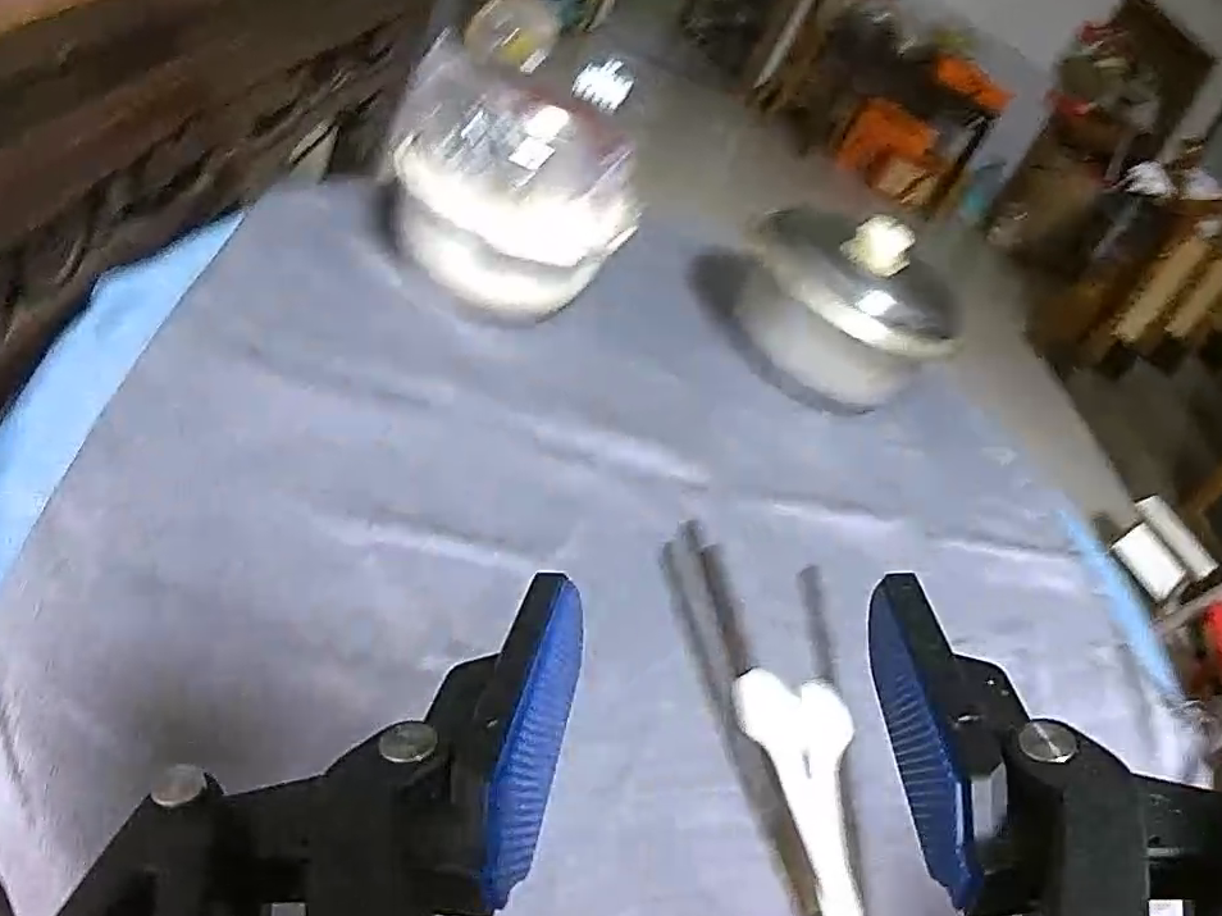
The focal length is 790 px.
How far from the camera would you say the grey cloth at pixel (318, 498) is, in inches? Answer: 13.8
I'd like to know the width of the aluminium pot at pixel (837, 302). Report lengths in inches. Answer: 6.5
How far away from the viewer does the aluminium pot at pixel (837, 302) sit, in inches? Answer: 24.3
